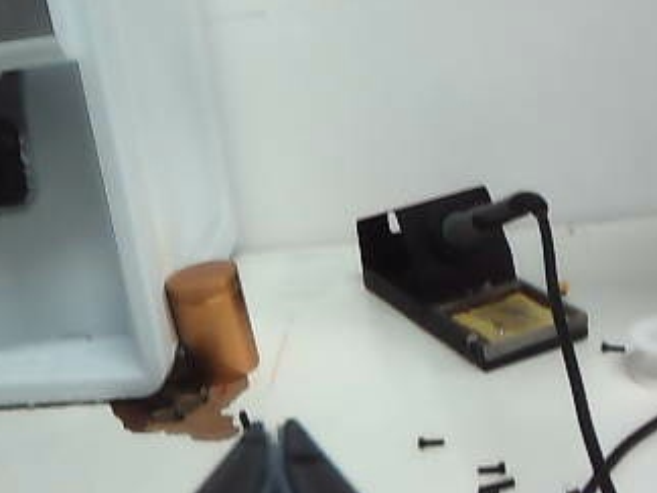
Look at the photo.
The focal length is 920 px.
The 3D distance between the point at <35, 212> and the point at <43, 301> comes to 6.5 centimetres.
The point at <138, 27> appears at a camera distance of 55.2 centimetres.
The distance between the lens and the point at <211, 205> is 68.3 centimetres.
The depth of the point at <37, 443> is 53.6 centimetres.
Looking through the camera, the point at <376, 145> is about 74.5 centimetres away.
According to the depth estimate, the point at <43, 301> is 59.7 centimetres from the camera.
